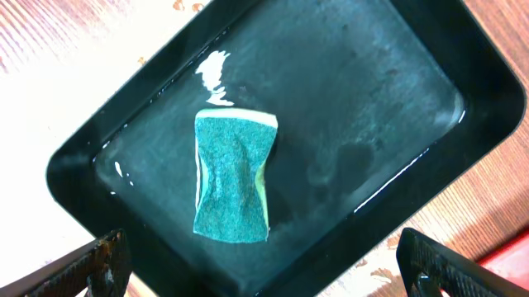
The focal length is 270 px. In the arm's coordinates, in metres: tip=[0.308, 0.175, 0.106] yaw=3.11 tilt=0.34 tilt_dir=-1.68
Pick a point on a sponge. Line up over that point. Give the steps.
Sponge: at (234, 178)
Spot straight below the gripper: (260, 185)
Offset right in the picture ~ -0.017 m
Offset up in the picture ~ 0.005 m
Picture right, in the arm's axes = (cos(yaw), sin(yaw)) = (cos(3.11), sin(3.11)) = (-1.000, 0.032)
Picture up, in the arm's axes = (-sin(yaw), cos(yaw)) = (-0.032, -1.000)
Move = offset right * picture right + offset up * picture up = -0.017 * (-1.000, 0.032) + 0.005 * (-0.032, -1.000) = (0.017, -0.006) m
Target = tip + move = (0.308, 0.175) + (0.017, -0.006) = (0.325, 0.169) m
Length of the move = sqrt(0.017**2 + (-0.006)**2) = 0.018 m
Already lined up (within 0.02 m)? 0.018 < 0.02, so yes
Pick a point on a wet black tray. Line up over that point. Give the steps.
Wet black tray: at (372, 98)
Spot straight below the gripper: (260, 185)
Offset right in the picture ~ 0.086 m
Offset up in the picture ~ 0.061 m
Picture right, in the arm's axes = (cos(yaw), sin(yaw)) = (cos(3.11), sin(3.11)) = (-1.000, 0.032)
Picture up, in the arm's axes = (-sin(yaw), cos(yaw)) = (-0.032, -1.000)
Move = offset right * picture right + offset up * picture up = 0.086 * (-1.000, 0.032) + 0.061 * (-0.032, -1.000) = (-0.088, -0.058) m
Target = tip + move = (0.308, 0.175) + (-0.088, -0.058) = (0.220, 0.117) m
Length of the move = sqrt((-0.088)**2 + (-0.058)**2) = 0.105 m
Already lined up (within 0.02 m)? 0.105 >= 0.02, so no
